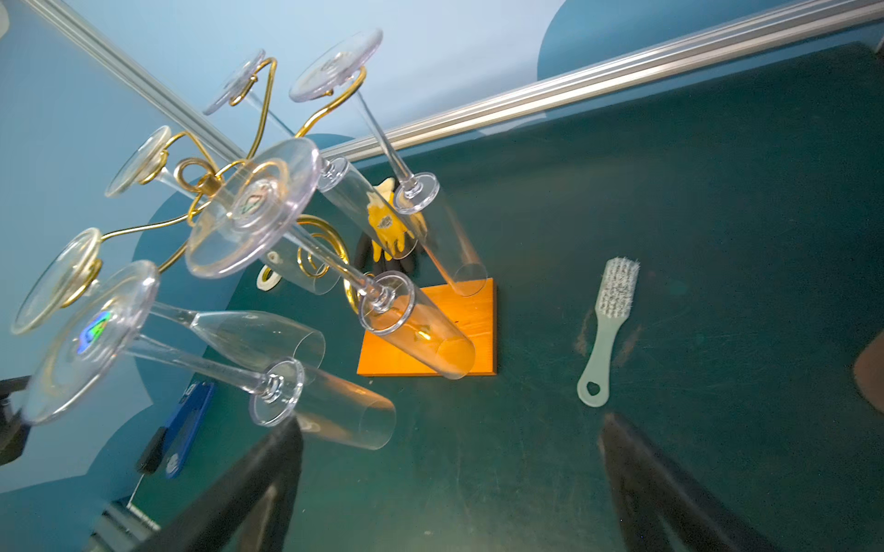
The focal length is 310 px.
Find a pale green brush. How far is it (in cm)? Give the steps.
Pixel: (621, 269)
Edge pixels: (588, 405), (625, 258)
Size in the image = √((625 - 588)² + (405 - 258)²) = 152 px
True size ≈ 16.5 cm
Depth = focal length · true size / size in the image = 310 · 16.5 / 152 = 33.7 cm
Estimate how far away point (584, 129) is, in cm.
51.4
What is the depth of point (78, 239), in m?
0.218
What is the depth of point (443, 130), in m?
0.585
